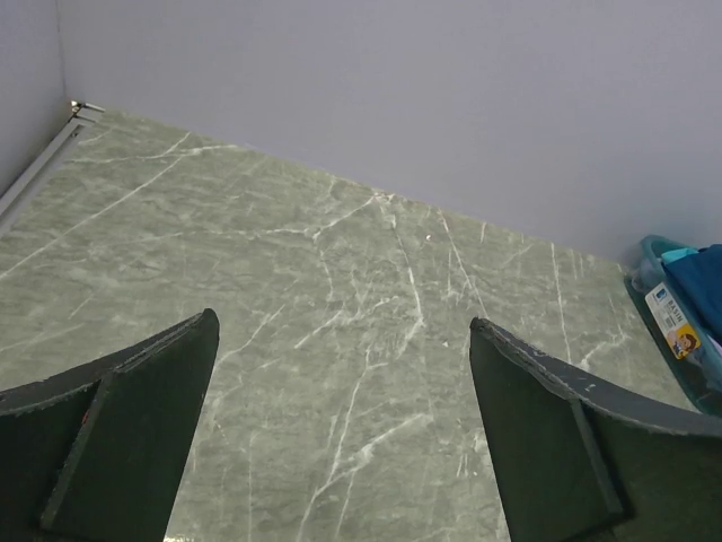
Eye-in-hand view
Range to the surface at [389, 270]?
Roughly 614 mm
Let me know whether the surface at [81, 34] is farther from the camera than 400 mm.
Yes
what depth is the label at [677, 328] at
Roughly 696 mm
